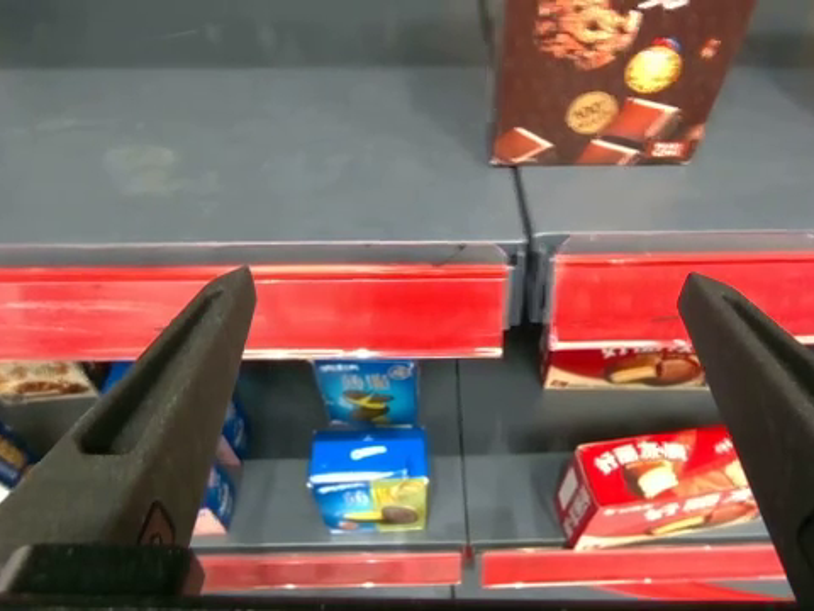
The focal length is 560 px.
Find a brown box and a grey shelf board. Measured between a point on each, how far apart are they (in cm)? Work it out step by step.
Brown box: at (613, 68), depth ≈ 21.3 cm
Grey shelf board: at (126, 129), depth ≈ 26.8 cm
Offset across the image ≈ 21.8 cm
Depth offset = 26.8 - 21.3 = 5.5 cm
Total distance = sqrt(offset across the image^2 + depth offset^2) = sqrt(21.8^2 + 5.5^2) = 22.5 cm
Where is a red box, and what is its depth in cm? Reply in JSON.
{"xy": [650, 486], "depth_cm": 47.9}
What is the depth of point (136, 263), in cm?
22.2
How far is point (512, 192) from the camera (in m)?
0.24
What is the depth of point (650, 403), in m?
0.63
